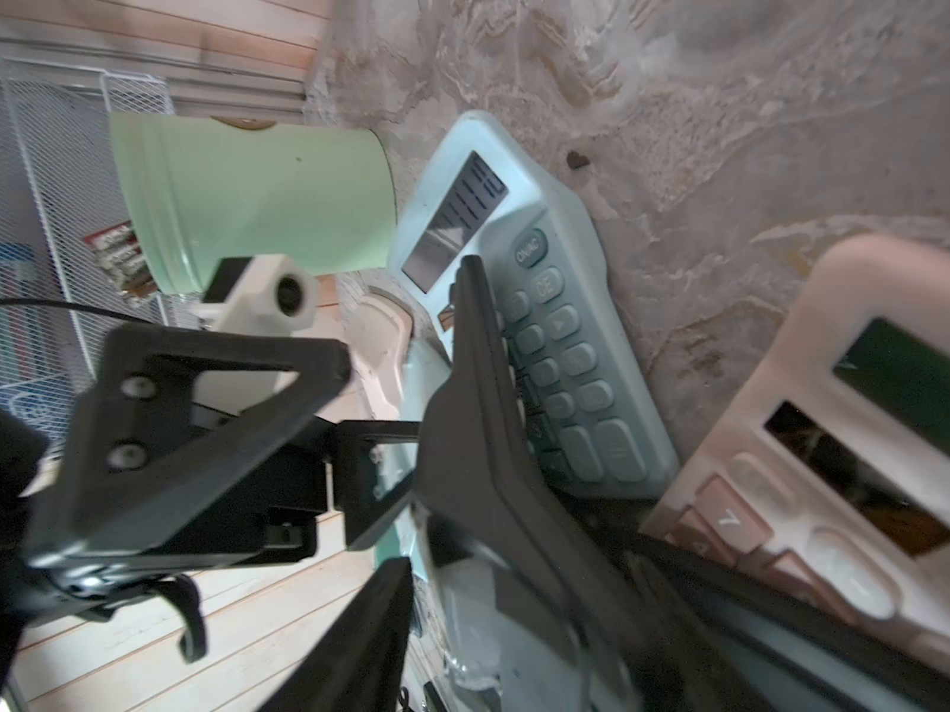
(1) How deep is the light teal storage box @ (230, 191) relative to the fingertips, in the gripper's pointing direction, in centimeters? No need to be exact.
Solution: 20
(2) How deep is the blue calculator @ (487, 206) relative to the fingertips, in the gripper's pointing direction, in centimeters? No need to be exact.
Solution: 10
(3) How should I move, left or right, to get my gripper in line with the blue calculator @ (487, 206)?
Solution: left
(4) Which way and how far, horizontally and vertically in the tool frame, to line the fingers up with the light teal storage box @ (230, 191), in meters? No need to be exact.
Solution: 0.18 left / 0.06 up
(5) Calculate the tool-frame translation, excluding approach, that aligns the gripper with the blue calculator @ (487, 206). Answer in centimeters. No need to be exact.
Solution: 1 left / 7 up
